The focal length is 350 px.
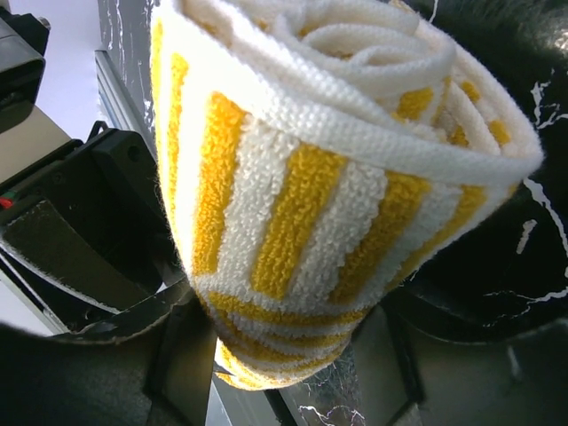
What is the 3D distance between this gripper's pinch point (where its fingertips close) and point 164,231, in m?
0.068

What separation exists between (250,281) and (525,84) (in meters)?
0.087

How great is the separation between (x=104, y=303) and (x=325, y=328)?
0.101 metres

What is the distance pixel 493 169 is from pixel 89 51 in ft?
2.154

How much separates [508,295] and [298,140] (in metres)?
0.092

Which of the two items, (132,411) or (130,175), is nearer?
(132,411)

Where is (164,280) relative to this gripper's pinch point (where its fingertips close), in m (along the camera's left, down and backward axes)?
(0.074, 0.020, -0.065)

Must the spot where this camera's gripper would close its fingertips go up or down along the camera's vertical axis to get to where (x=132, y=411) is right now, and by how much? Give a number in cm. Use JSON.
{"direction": "down", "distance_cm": 1.8}

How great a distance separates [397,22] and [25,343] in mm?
81

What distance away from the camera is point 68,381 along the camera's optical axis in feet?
0.158

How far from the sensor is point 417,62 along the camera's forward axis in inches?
2.23

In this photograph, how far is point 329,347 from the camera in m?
0.100

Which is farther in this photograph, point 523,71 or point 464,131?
point 523,71

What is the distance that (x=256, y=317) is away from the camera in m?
0.084

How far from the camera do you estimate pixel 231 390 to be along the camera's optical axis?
0.344 m

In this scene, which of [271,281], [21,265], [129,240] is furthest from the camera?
[129,240]

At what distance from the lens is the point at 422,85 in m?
0.057

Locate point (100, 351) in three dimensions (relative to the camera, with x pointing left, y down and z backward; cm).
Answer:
(2.7, 2.0, -5.0)

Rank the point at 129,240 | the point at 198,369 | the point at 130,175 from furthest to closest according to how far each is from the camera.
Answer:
1. the point at 129,240
2. the point at 130,175
3. the point at 198,369

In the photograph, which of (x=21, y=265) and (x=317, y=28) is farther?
(x=21, y=265)

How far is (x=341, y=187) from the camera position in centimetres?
5.5

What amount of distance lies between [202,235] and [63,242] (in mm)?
94

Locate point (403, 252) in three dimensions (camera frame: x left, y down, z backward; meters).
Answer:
(-0.022, 0.007, -0.065)

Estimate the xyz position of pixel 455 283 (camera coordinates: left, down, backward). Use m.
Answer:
(-0.058, 0.023, -0.119)

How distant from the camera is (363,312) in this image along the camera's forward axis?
0.286ft

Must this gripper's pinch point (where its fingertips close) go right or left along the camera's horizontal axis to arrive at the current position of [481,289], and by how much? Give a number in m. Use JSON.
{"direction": "right", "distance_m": 0.065}

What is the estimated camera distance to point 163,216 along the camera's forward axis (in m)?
0.174
